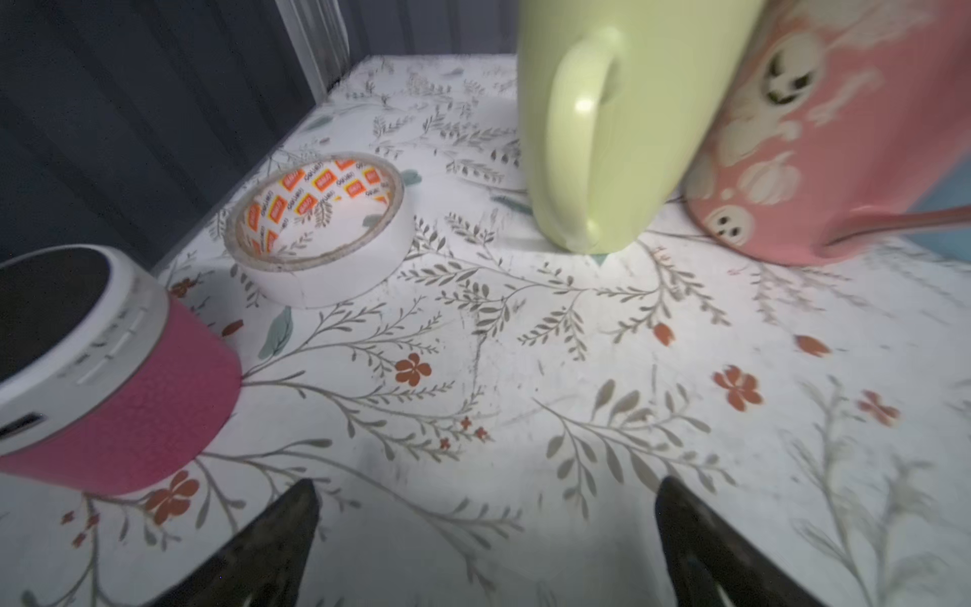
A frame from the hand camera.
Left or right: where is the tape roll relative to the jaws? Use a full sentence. The tape roll lies to the gripper's left.
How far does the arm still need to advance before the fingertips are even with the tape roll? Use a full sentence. The tape roll lies ahead of the gripper tips, along the gripper axis, by 141 mm.
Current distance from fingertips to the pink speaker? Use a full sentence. The distance separating the pink speaker from the fingertips is 110 mm.
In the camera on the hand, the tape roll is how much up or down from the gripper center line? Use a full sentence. To line the gripper up with the tape roll in its own frame, it must move 36 mm up.
